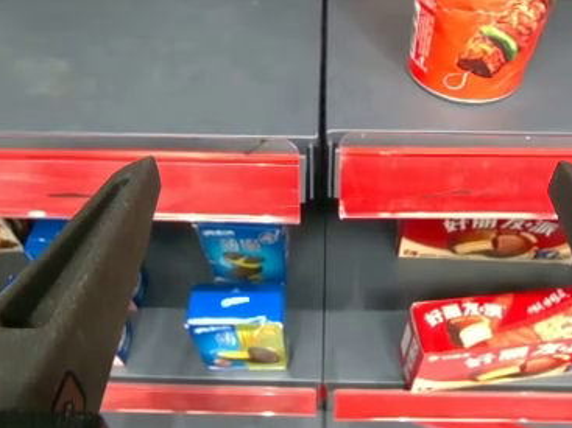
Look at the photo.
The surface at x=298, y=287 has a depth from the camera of 25.7 inches.
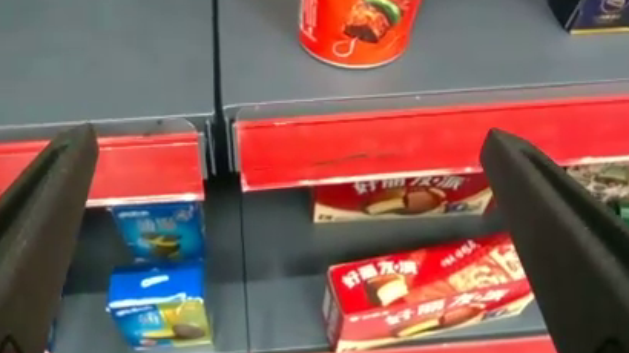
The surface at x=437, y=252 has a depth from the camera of 21.8 inches.
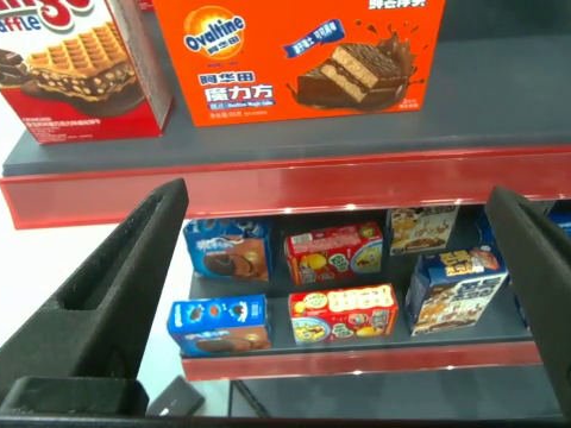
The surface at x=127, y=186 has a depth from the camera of 10.1 inches.
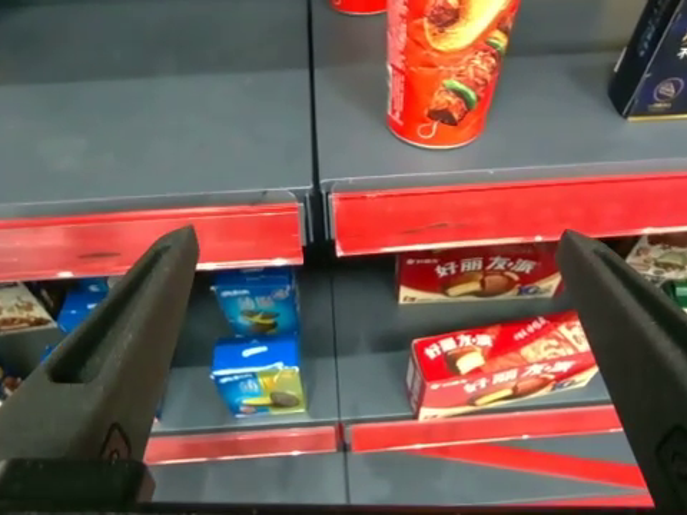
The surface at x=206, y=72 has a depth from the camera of 14.6 inches.
